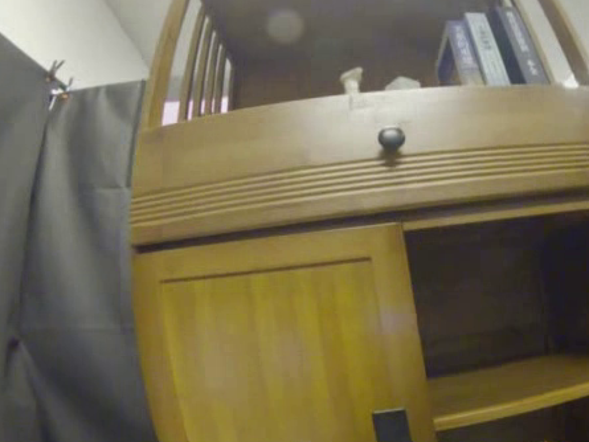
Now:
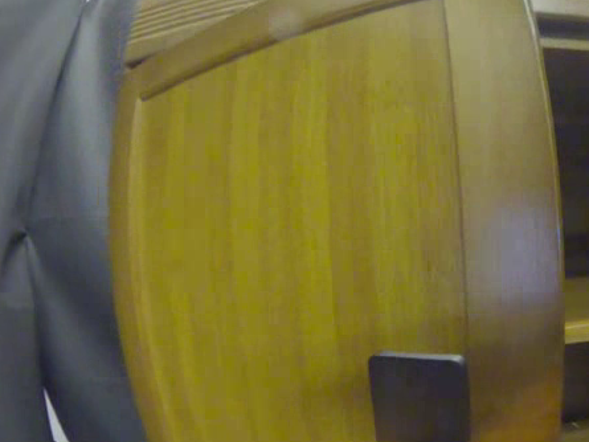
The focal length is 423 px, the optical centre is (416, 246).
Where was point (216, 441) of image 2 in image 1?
out of view
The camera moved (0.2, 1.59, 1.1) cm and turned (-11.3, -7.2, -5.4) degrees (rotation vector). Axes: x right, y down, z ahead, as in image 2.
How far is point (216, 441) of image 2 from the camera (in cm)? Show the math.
In image 1: out of view, so can't triangulate
Depth by eye ≈ 19.0 cm
